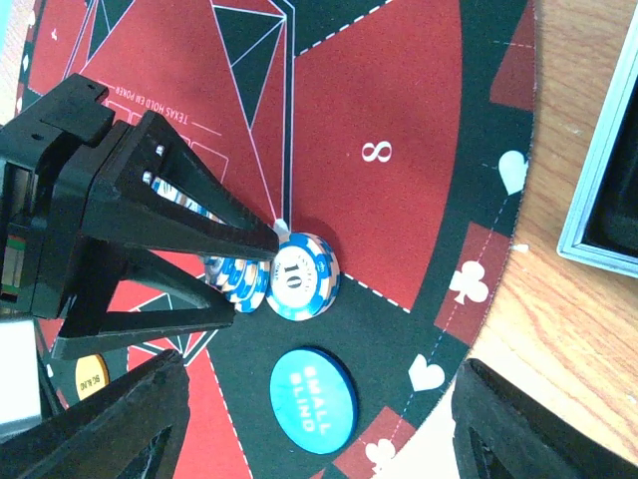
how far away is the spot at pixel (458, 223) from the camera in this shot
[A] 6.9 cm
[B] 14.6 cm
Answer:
B
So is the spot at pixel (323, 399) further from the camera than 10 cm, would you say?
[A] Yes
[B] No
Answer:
A
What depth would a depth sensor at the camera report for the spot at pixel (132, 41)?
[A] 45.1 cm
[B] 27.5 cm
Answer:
B
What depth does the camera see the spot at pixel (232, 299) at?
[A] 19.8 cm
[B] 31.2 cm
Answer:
A
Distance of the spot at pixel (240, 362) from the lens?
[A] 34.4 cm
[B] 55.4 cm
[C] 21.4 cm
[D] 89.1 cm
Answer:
C
